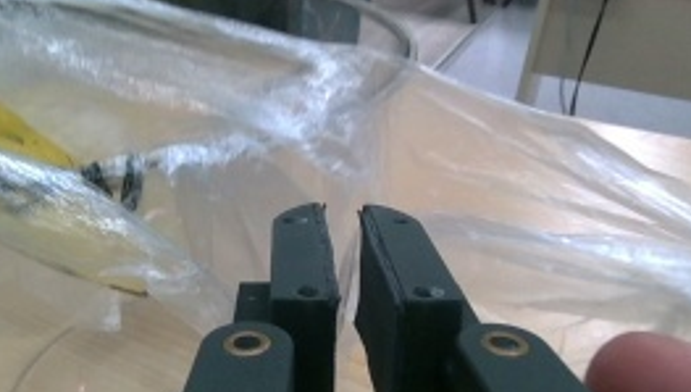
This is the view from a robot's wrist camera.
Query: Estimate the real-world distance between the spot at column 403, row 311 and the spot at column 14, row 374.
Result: 22.2 centimeters
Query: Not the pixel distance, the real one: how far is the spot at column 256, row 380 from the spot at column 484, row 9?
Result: 375.0 centimeters
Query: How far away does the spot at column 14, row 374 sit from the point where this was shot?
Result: 22.8 centimeters
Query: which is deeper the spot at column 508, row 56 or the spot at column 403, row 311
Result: The spot at column 508, row 56
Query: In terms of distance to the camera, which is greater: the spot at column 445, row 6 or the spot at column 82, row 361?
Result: The spot at column 445, row 6
